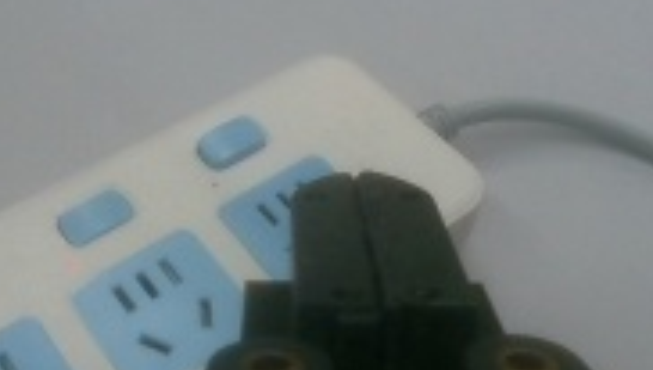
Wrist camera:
> Is point 16,224 less than 320 mm from the camera? (Y/N)
Y
> I need to know: is point 504,98 over 120 mm from the camera? (Y/N)
Y
> how far away is point 486,357 from the camera in this shot
Looks like 75 mm.
> What's the spatial distance between point 138,48 and point 202,123?
Estimated: 74 mm.
